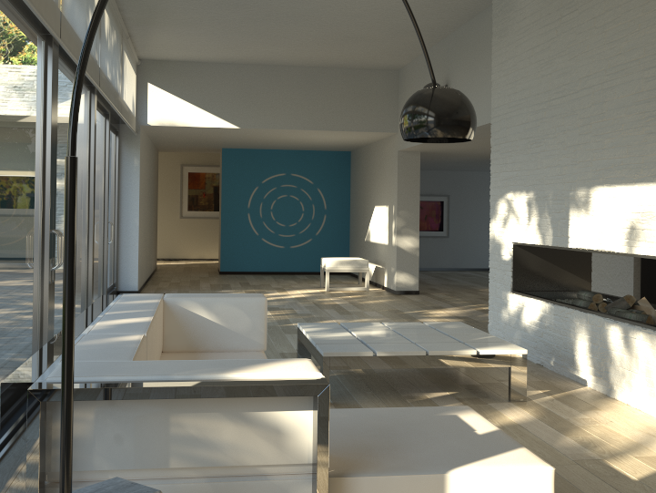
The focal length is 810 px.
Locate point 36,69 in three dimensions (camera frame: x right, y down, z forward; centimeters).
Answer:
(-160, -97, 439)

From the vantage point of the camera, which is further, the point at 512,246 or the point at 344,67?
the point at 344,67

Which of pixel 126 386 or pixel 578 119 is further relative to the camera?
pixel 578 119

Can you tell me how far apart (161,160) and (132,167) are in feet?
23.9

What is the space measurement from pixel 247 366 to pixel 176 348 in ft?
6.27

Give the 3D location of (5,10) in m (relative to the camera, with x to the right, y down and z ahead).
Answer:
(-1.49, -1.09, 3.66)

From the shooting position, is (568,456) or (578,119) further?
(578,119)

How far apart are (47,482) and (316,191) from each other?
12188 mm

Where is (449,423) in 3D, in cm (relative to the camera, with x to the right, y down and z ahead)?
(42, 61, 285)

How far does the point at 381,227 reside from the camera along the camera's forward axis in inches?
468

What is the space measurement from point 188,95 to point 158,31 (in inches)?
71.1

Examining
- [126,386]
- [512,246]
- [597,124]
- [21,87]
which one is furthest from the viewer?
[512,246]

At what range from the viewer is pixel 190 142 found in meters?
12.9

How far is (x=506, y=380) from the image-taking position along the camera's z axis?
5.43 m

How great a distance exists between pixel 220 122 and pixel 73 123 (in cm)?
903

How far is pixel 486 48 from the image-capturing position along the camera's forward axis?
24.8 feet

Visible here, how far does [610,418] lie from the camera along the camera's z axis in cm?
446

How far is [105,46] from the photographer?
274 inches

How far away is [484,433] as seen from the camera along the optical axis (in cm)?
273

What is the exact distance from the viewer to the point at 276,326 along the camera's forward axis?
7.79 m

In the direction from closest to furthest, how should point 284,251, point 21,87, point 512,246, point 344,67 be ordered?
point 21,87 < point 512,246 < point 344,67 < point 284,251

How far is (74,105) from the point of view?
1.66 meters

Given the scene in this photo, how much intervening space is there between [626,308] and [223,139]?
26.7 feet
